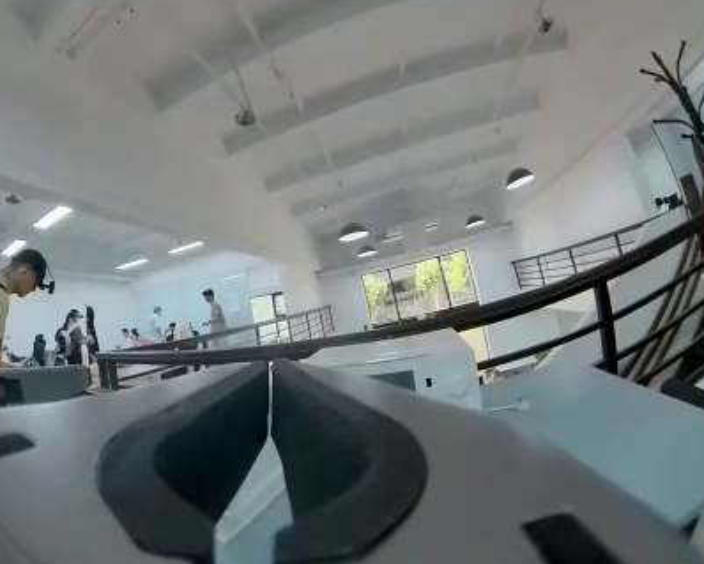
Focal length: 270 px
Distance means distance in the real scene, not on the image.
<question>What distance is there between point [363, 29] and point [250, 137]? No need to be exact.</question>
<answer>2.1 m</answer>
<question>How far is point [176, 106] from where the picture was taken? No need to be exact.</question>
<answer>2.2 m</answer>
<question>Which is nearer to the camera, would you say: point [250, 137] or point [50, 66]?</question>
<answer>point [50, 66]</answer>
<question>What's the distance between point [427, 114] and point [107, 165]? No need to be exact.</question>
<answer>4.5 m</answer>
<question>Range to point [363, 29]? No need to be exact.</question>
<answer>2.1 m</answer>
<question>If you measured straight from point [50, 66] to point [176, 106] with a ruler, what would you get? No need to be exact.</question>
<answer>1.4 m</answer>
